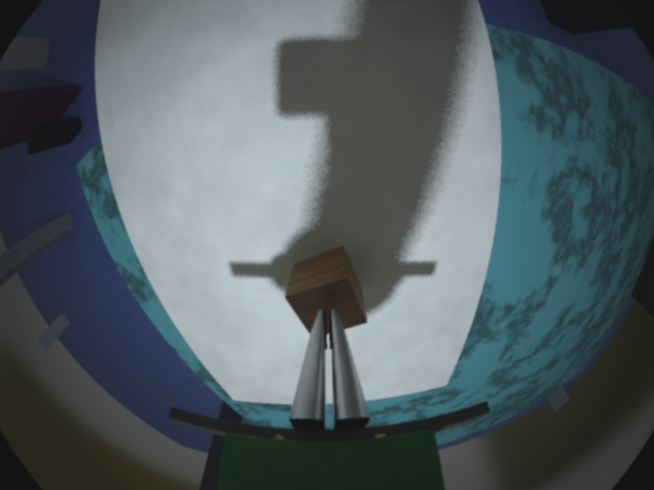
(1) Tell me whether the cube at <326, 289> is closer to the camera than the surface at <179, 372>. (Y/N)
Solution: Y
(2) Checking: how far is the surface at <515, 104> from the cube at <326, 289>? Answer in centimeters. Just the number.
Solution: 18.0
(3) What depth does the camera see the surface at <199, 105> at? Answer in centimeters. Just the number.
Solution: 11.1
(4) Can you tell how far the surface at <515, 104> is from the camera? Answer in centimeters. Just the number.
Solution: 10.3
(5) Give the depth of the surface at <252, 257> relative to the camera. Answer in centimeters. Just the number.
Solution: 15.8
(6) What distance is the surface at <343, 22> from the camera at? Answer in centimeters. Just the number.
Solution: 8.9
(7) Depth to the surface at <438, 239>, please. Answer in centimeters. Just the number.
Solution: 14.9
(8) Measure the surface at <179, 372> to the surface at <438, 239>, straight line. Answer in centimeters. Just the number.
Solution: 190.8
